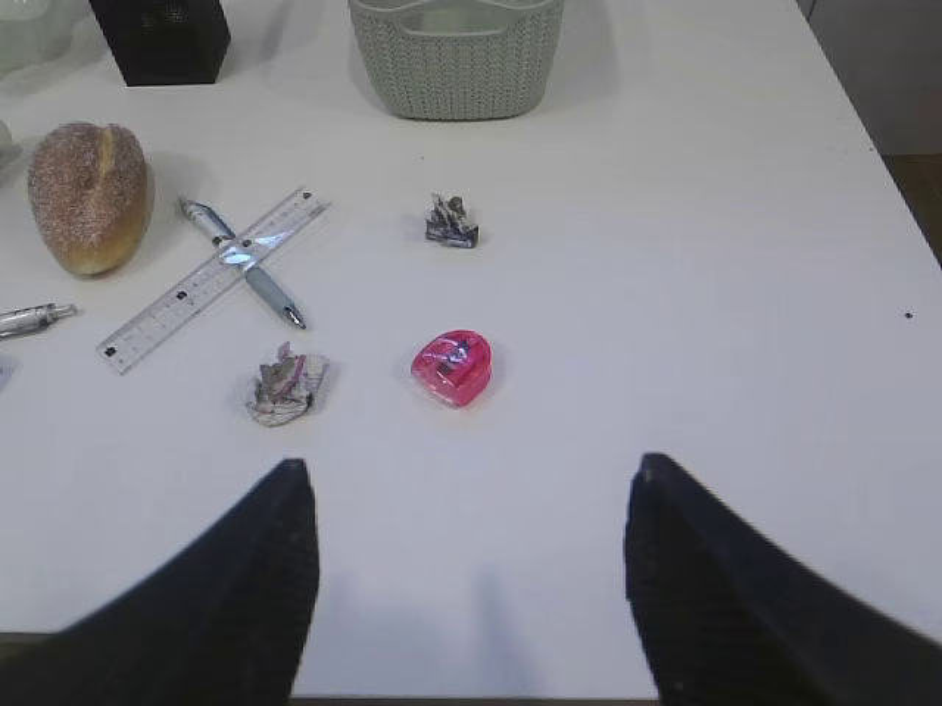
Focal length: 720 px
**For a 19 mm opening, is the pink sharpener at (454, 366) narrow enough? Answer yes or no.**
No.

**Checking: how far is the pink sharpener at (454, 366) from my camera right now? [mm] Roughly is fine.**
Around 381 mm.

